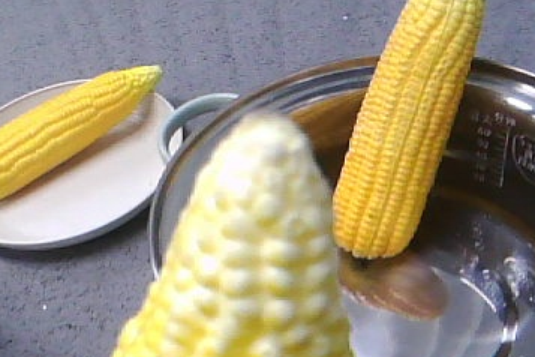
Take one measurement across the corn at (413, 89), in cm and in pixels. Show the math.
Physical size ≈ 4.7 cm
Edge pixels: (373, 76), (458, 104)
Apparent size = √((458 - 373)² + (104 - 76)²) = 89 px
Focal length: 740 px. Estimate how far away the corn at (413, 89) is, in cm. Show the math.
Distance from the camera = focal length × physical size / apparent size = 740 × 4.7 / 89 = 39.1 cm
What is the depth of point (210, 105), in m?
0.453
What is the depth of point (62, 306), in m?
0.511
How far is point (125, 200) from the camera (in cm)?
57.5
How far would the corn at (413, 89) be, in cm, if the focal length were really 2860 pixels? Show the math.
Distance from the camera = focal length × physical size / apparent size = 2860 × 4.7 / 89 = 151.0 cm
